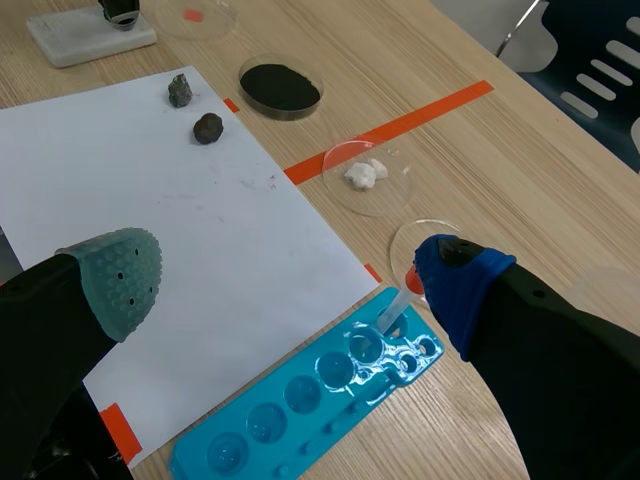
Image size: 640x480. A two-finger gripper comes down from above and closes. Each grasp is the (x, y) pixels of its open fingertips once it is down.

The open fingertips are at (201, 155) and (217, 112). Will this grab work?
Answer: Yes

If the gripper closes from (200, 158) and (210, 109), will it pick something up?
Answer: Yes

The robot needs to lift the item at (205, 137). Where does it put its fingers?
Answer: [[182, 132], [234, 133]]

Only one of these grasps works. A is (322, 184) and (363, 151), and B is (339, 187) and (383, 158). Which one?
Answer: B

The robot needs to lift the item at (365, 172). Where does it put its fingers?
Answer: [[362, 145], [370, 209]]

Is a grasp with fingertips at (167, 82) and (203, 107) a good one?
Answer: Yes

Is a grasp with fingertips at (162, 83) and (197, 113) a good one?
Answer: Yes

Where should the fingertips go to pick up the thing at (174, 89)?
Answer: [[157, 97], [203, 97]]

